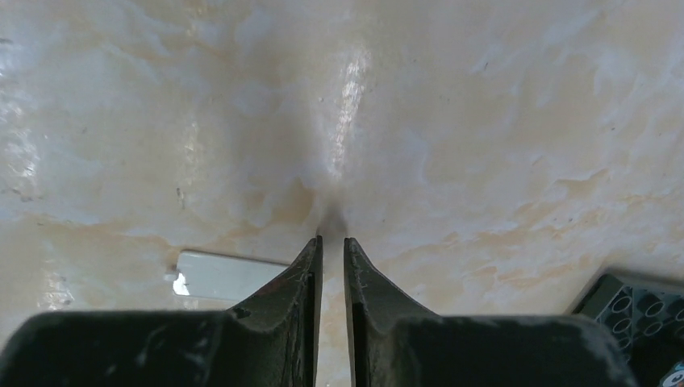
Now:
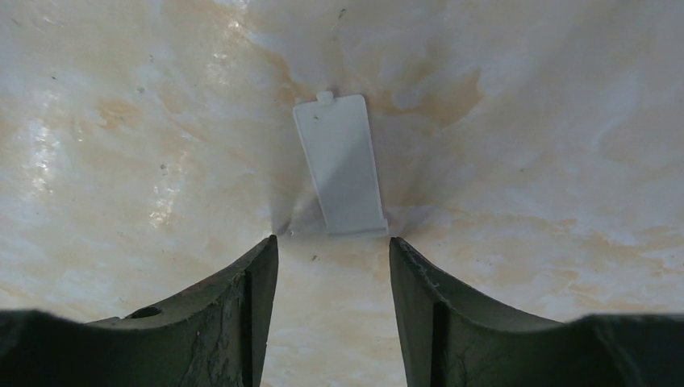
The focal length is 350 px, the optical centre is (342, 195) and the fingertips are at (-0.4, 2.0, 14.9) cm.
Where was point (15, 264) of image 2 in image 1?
out of view
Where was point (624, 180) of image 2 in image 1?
[467, 189]
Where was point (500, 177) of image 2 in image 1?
[372, 232]
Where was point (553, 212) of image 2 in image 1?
[433, 235]
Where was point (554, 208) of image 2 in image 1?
[431, 232]
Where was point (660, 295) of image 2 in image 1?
[574, 250]
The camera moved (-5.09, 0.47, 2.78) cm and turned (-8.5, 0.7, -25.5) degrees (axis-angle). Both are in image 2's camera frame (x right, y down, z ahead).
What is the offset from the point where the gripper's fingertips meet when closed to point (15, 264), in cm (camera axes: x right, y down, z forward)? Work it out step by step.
In image 1: out of view, so can't triangulate
Estimated depth ≈ 17.1 cm
Right of the camera ≈ -16.2 cm
Down from the camera ≈ 3.4 cm
Offset = (right, down, depth) − fingertips = (-16.2, 3.4, 17.1) − (-0.4, 2.0, 14.9) = (-15.8, 1.4, 2.2) cm
If I closed now, would that point be between the fingertips? no
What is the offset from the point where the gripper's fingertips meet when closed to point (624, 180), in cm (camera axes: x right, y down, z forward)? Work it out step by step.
In image 1: (467, 189)
Lens distortion: small
Without the rotation = (467, 189) rotated by (8.5, -0.7, 25.5) degrees = (464, 192)
Parallax in x = 464 − 624 = -160 px
Pixels from centre = 464 − 342 = 122 px
Depth = (focal length × move right − pixels from centre × move ahead) ÷ parallax = (350 × (-5.09) − 122 × 2.78) ÷ (-160) = (-1781.5 − 339.16) ÷ (-160) = -2120.66 ÷ (-160) = 13.3 cm
Right of the camera ≈ 10.9 cm
Down from the camera ≈ -0.6 cm
Offset = (right, down, depth) − fingertips = (10.9, -0.6, 13.3) − (-0.4, 2.0, 14.9) = (11.3, -2.6, -1.6) cm
If I closed now, would that point be between the fingertips? no
